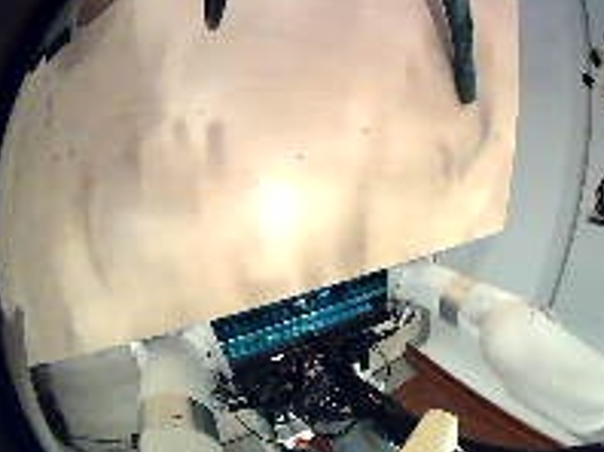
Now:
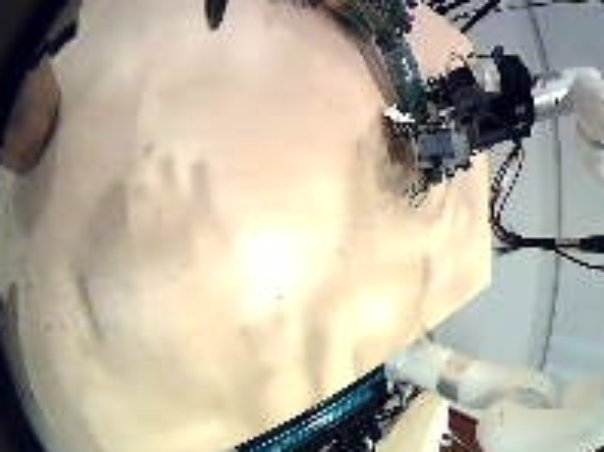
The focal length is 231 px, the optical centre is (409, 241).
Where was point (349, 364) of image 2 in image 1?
[357, 257]
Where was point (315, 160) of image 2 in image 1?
[363, 46]
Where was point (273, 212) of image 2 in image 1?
[316, 76]
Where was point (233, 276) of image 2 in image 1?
[264, 122]
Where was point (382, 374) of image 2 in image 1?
[385, 287]
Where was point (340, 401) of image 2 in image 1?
[336, 307]
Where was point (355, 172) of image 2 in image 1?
[396, 68]
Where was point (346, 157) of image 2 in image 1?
[390, 52]
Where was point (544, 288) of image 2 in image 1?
[553, 260]
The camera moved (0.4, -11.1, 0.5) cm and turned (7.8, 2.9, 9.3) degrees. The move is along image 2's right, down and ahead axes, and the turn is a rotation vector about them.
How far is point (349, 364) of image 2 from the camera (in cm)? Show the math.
In image 1: (357, 257)
Lens distortion: too large to triangulate
Depth ≈ 33.0 cm
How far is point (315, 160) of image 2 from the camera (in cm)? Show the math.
In image 1: (363, 46)
Lens distortion: too large to triangulate
Depth ≈ 27.2 cm
